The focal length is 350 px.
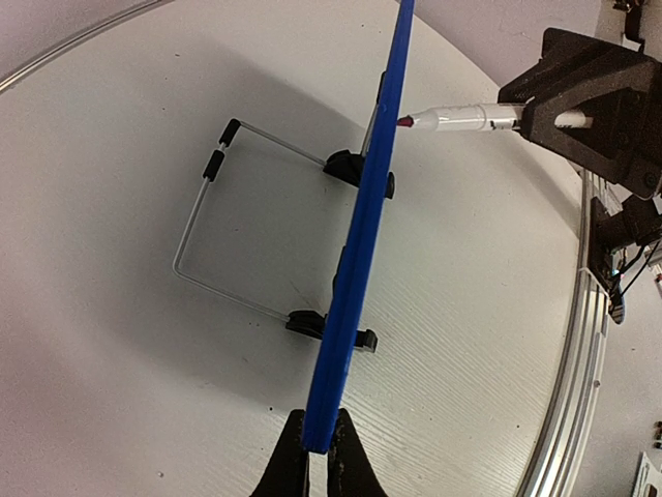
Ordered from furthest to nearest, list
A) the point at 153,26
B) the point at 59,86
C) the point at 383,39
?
the point at 383,39, the point at 153,26, the point at 59,86

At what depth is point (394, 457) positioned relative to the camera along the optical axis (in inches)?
10.19

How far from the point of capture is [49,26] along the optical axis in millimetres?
277

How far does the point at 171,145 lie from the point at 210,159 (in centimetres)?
4.3

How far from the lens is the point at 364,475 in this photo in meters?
0.061

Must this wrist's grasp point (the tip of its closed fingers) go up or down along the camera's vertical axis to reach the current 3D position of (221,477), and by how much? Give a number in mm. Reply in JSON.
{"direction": "down", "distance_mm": 118}

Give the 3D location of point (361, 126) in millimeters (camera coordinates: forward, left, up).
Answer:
(384, -45, 130)

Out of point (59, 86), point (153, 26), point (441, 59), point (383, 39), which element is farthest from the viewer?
point (441, 59)

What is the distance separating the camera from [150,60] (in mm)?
318

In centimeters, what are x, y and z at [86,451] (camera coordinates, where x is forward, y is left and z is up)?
(17.9, 16.7, -14.8)

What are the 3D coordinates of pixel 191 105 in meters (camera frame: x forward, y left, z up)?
(0.315, 0.129, 0.135)

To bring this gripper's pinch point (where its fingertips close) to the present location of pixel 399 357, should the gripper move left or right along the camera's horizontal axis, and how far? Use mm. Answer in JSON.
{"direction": "right", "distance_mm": 68}

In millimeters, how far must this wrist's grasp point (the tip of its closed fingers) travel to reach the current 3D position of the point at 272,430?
172

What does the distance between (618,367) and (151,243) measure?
27.02 inches

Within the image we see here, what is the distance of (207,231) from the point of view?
0.276 metres

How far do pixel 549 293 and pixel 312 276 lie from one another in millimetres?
342

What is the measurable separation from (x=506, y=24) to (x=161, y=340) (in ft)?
2.342

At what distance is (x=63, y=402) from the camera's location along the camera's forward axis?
0.186 metres

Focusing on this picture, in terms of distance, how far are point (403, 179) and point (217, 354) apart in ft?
0.859

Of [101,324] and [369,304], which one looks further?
[369,304]

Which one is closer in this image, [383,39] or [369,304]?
[369,304]

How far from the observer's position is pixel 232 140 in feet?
1.003

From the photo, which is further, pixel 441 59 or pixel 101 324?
pixel 441 59

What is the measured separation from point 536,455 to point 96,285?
48.0 cm

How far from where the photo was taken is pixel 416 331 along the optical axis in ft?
1.022

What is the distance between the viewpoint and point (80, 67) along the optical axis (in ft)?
0.935

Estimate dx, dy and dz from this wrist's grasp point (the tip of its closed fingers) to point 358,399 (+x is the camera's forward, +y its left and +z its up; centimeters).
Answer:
(17.5, -2.9, -7.7)
